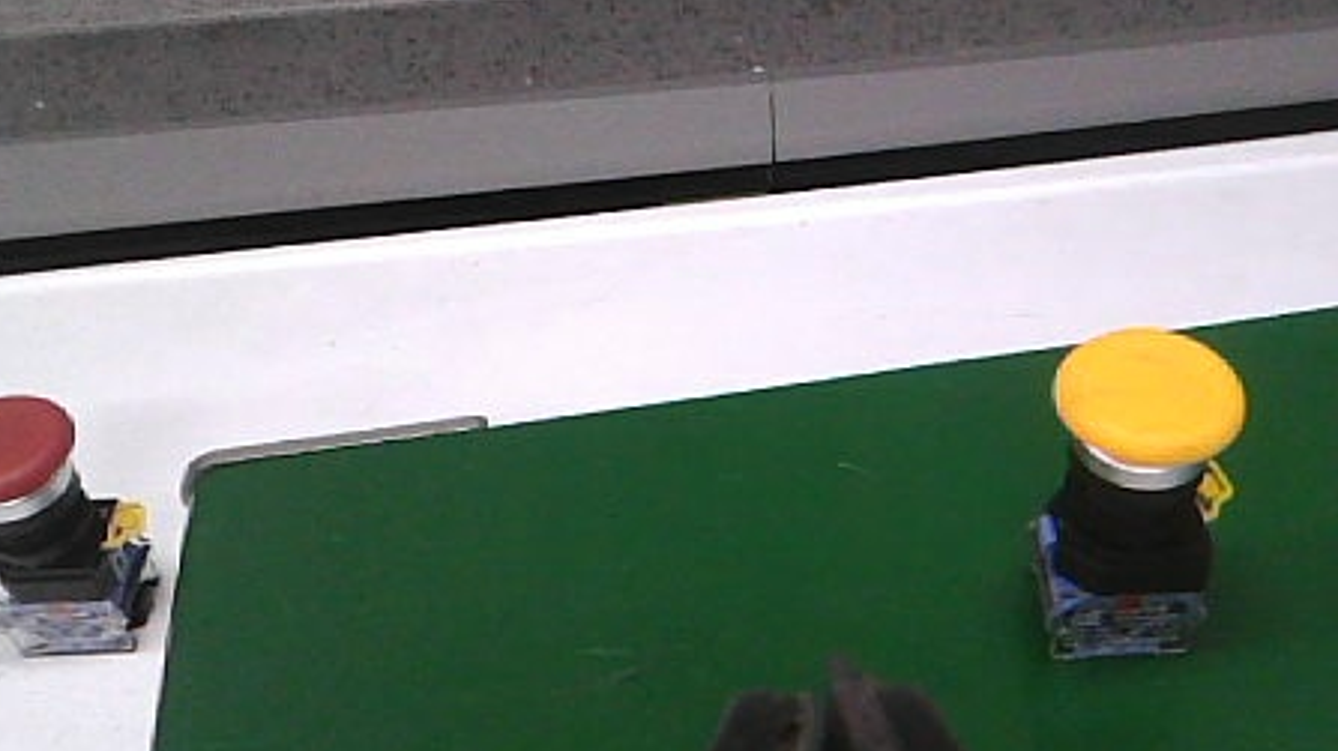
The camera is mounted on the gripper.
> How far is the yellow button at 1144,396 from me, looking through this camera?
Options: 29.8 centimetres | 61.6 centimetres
29.8 centimetres
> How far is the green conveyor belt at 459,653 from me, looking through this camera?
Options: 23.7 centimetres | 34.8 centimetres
34.8 centimetres
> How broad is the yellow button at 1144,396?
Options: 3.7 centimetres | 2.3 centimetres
3.7 centimetres
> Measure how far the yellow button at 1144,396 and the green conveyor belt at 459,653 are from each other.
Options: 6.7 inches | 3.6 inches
6.7 inches
